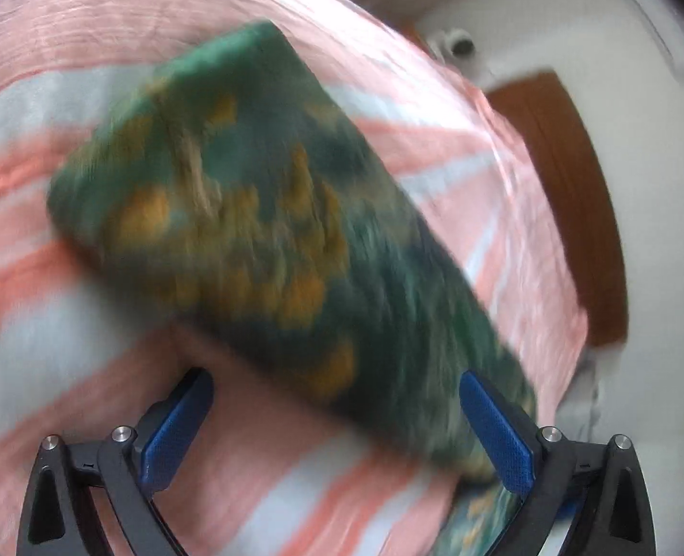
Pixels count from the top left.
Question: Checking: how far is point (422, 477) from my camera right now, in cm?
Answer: 17.4 cm

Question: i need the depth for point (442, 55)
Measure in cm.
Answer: 117.3 cm

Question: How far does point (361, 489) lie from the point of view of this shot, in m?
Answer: 0.131 m

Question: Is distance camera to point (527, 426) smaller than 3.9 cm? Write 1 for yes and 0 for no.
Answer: 0

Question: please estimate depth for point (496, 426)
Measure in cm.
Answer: 7.3 cm

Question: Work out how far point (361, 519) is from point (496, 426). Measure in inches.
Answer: 4.4 in

